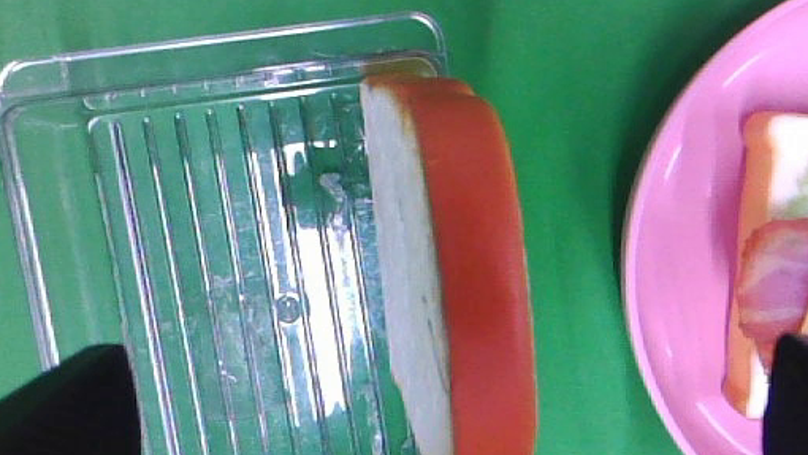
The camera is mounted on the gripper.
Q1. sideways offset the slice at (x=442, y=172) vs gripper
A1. About 0.1 cm to the left, I think.

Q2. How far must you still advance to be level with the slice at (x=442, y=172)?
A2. 4.7 cm in the pointing direction.

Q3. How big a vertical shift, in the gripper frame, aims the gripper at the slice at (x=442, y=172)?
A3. Jog 2.0 cm up.

